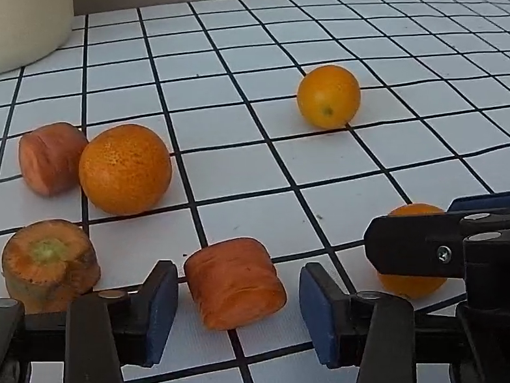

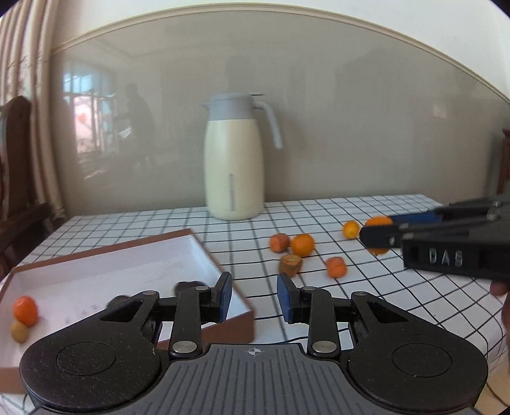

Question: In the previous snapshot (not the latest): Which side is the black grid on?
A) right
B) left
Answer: A

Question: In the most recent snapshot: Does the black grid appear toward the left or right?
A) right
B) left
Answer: A

